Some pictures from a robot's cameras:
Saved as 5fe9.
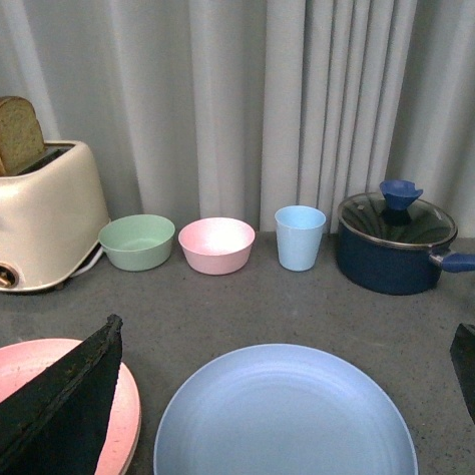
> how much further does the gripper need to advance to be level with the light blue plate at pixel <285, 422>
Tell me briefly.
Approximately 17.1 centimeters.
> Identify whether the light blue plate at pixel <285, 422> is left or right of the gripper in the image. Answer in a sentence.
I'd say right.
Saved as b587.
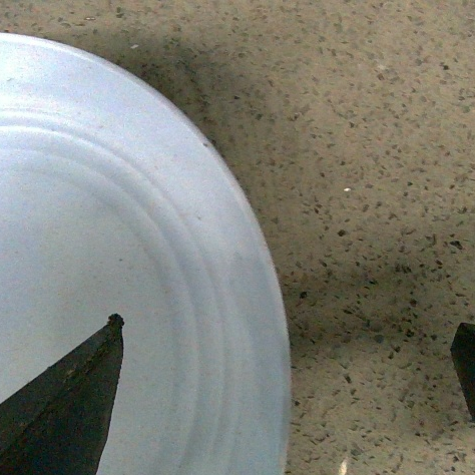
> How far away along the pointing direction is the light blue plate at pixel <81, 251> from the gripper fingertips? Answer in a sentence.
That'd be 4.0 centimeters.
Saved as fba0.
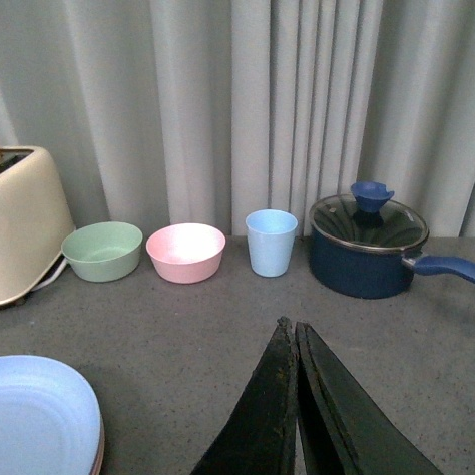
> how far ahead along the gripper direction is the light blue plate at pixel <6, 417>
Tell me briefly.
Still 16.2 centimeters.
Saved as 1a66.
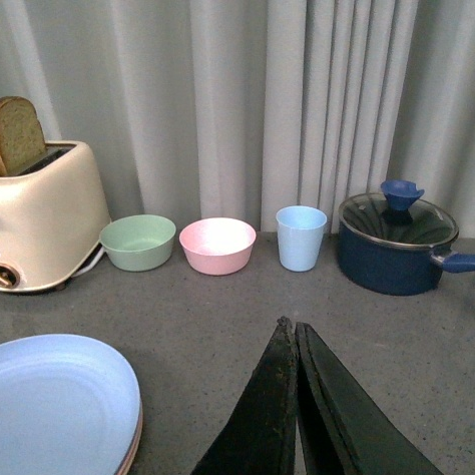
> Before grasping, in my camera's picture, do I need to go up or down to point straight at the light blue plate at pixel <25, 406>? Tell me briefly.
Down in the wrist-cam view.
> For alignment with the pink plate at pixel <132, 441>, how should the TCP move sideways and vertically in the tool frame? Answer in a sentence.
The move is 10.5 centimeters left and 23.1 centimeters down.
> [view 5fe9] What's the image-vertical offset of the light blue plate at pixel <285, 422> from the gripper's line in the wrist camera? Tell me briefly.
Estimate: 27.0 centimeters down.
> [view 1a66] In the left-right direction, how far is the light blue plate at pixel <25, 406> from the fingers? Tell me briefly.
About 22.5 centimeters left.
